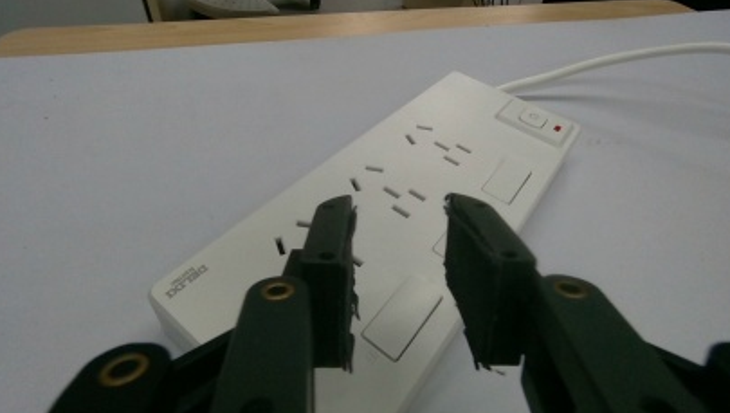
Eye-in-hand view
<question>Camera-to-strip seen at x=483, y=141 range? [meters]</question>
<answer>0.202</answer>
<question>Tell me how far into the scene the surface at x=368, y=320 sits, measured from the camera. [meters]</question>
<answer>0.127</answer>
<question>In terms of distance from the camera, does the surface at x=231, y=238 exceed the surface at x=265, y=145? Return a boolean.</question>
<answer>False</answer>
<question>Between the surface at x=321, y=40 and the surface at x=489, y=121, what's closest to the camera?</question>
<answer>surface at x=489, y=121</answer>
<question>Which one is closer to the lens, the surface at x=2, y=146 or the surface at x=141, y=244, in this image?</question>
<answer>surface at x=141, y=244</answer>
